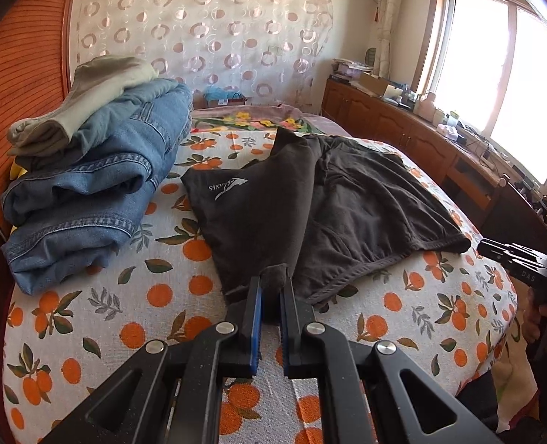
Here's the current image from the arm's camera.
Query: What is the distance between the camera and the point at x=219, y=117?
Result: Looking through the camera, the point at x=219, y=117 is about 45.7 in away.
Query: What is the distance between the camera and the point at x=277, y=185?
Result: Looking through the camera, the point at x=277, y=185 is about 8.8 in away.
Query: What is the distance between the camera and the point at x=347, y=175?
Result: Looking through the camera, the point at x=347, y=175 is about 12.0 in away.
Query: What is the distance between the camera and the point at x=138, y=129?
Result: Looking through the camera, the point at x=138, y=129 is about 7.0 in away.
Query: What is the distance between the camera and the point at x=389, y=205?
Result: Looking through the camera, the point at x=389, y=205 is about 10.4 in away.
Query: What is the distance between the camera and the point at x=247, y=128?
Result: Looking through the camera, the point at x=247, y=128 is about 42.6 in away.
